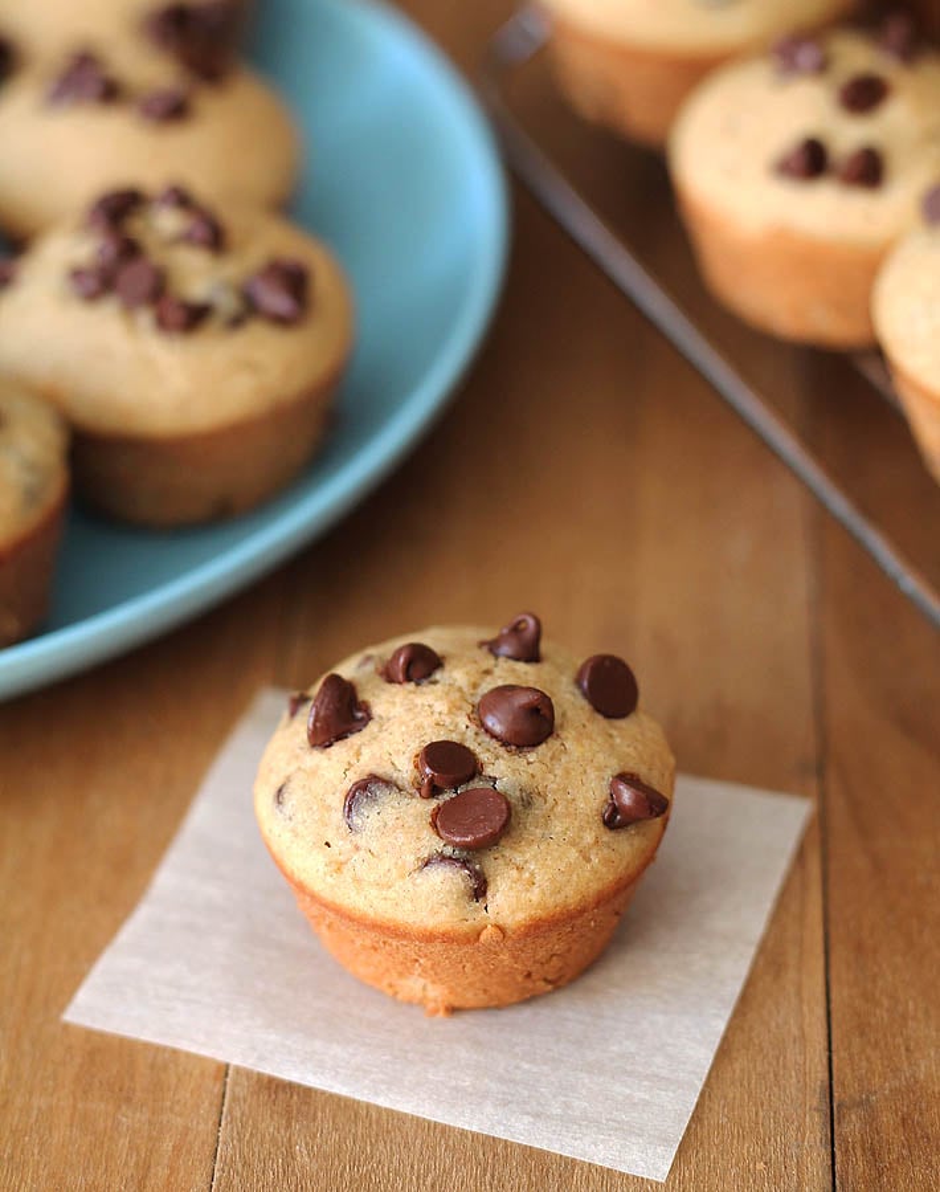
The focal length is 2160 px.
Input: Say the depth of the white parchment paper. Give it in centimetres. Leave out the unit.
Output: 26.2
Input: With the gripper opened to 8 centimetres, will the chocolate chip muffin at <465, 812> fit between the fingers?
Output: Yes.
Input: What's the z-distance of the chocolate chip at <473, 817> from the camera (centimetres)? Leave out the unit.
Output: 24.9
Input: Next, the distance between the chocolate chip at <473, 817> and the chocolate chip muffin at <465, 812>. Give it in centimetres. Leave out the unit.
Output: 0.1
